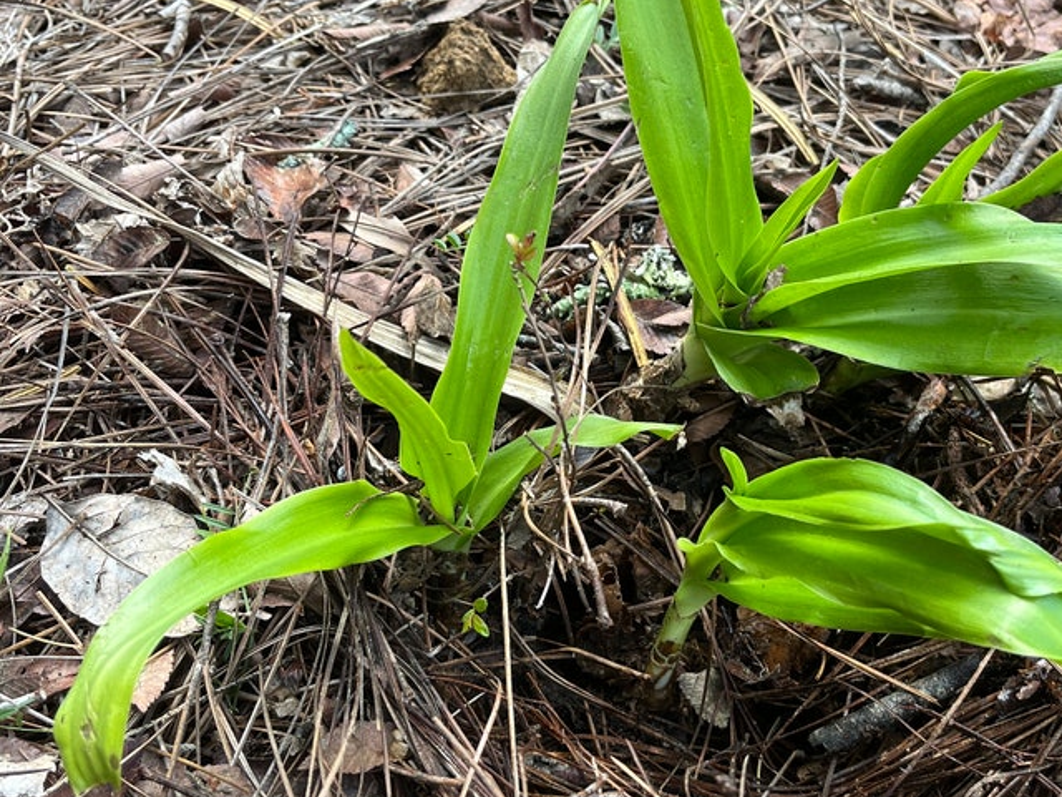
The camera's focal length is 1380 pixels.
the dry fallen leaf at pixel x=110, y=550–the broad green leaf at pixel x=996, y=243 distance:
312 millimetres
